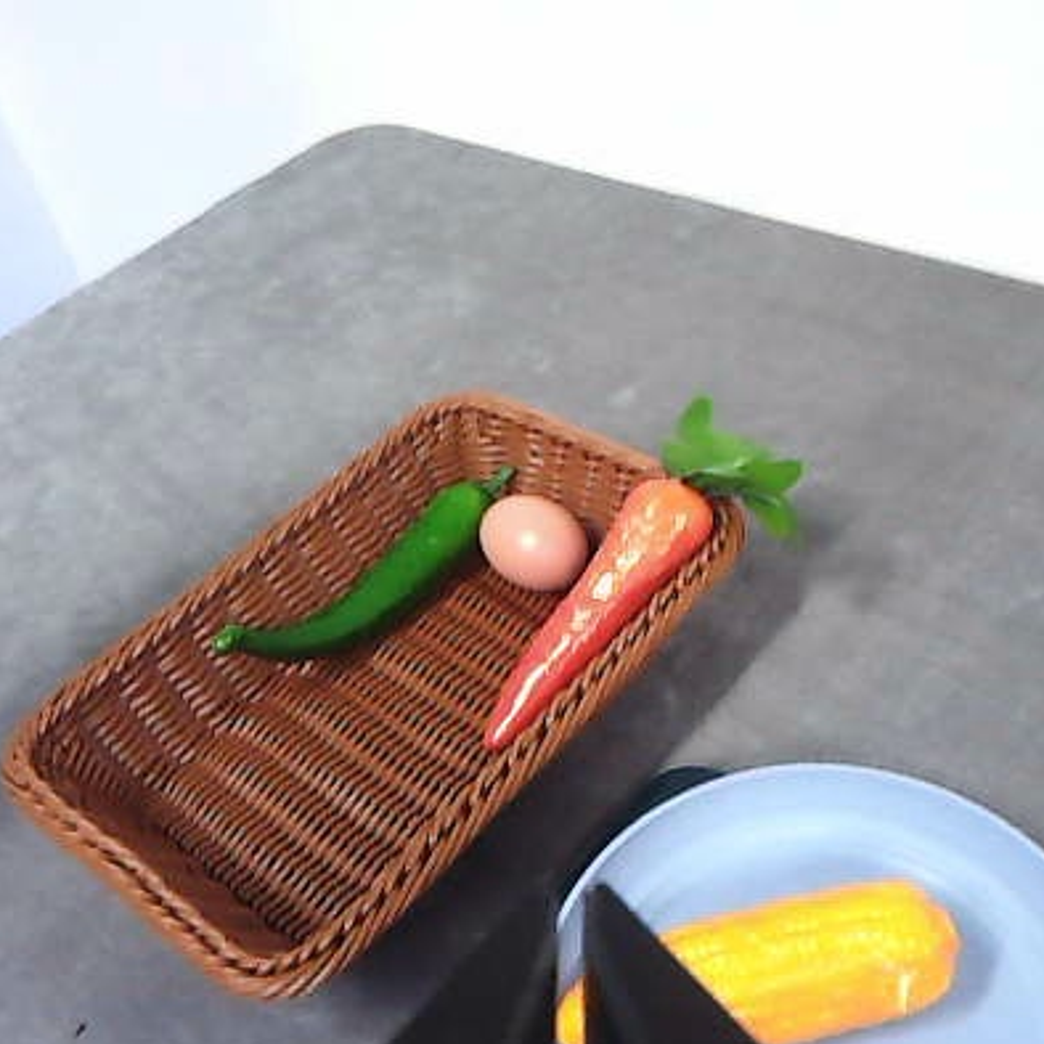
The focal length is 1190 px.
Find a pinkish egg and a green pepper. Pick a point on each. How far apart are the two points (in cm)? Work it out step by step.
Pinkish egg: pixel (533, 541), depth ≈ 54.6 cm
Green pepper: pixel (404, 576), depth ≈ 56.3 cm
Gap across the image ≈ 6.4 cm
Depth gap = 56.3 - 54.6 = 1.7 cm
Straight-line distance = sqrt(gap across the image^2 + depth gap^2) = sqrt(6.4^2 + 1.7^2) = 6.6 cm
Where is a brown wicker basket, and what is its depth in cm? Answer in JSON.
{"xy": [268, 806], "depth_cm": 51.4}
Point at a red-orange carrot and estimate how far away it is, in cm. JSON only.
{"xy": [663, 518], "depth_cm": 49.8}
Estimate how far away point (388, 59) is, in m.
0.936
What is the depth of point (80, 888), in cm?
51.3
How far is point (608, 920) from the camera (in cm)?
10.8
